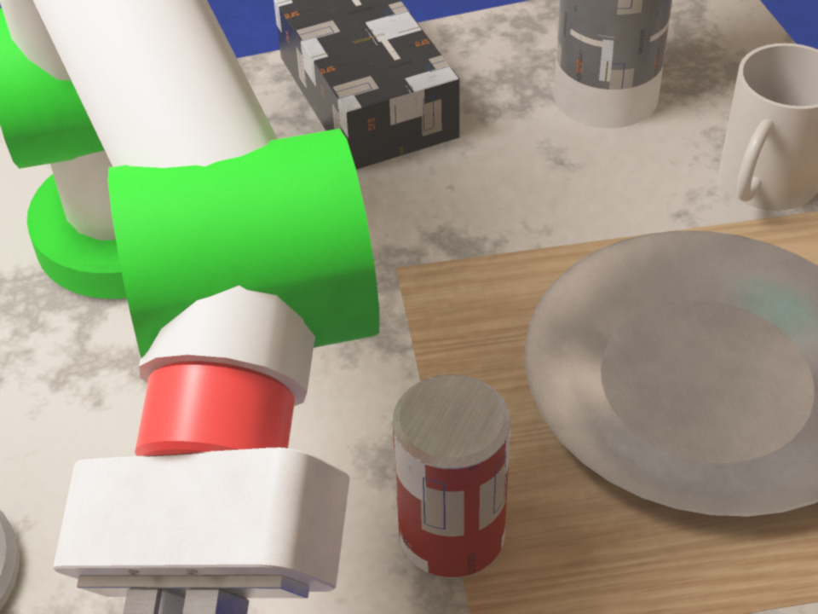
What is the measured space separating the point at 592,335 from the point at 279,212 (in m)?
0.367

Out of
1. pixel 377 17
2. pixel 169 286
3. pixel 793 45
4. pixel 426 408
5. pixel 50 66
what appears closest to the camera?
pixel 169 286

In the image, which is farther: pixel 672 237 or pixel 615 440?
pixel 672 237

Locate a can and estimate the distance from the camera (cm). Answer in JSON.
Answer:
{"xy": [452, 474], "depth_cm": 72.7}

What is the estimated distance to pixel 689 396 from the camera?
0.897 m

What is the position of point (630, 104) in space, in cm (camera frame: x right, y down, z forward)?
(18.0, -16.4, 107.9)

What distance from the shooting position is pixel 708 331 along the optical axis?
3.069 feet

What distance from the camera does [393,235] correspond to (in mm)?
1016

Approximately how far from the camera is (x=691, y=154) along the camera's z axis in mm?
1069

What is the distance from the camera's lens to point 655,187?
104.4 centimetres

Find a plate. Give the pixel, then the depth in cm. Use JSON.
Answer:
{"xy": [685, 370], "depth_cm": 91.2}

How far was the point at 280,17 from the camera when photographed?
1.122m

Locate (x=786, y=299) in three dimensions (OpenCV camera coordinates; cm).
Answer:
(26.9, -0.5, 94.5)

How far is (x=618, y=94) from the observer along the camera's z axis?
1.068 meters

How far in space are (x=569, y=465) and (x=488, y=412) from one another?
0.144 meters

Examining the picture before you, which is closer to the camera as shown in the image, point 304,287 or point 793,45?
point 304,287

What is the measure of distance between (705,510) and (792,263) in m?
0.230

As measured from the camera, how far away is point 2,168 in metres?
1.080

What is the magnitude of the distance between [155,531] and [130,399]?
0.329 metres
